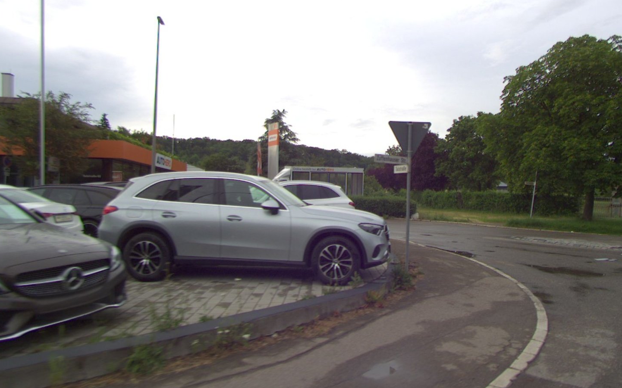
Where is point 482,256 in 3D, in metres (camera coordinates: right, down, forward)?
(4.40, 1.55, 10.73)

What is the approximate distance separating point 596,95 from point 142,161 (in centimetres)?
3211

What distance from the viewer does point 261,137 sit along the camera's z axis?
65919 mm

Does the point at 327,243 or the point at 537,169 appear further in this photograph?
the point at 537,169

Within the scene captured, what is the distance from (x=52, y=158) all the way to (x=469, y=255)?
24600 mm

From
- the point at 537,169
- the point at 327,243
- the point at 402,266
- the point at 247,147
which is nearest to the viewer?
the point at 327,243

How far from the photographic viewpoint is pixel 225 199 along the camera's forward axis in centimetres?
653

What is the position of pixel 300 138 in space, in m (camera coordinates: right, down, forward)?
(-1.49, -8.10, 66.02)

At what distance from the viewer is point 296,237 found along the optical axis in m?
6.32

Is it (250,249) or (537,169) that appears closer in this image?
(250,249)

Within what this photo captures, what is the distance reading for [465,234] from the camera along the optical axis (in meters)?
16.2

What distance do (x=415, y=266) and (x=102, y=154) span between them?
28.0 meters

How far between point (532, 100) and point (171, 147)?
141 ft

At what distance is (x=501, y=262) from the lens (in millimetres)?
9790

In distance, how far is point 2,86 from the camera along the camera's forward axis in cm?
3399

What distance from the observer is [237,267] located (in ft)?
25.0

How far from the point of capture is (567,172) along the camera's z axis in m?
20.6

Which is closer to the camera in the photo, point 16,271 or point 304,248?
point 16,271

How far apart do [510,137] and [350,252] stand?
864 inches

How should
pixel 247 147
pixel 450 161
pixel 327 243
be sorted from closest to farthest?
pixel 327 243, pixel 450 161, pixel 247 147

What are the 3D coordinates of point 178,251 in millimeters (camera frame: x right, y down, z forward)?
(-1995, 837, 6567)

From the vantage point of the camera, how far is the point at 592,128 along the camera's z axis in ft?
69.1

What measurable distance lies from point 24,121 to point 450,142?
4272 centimetres
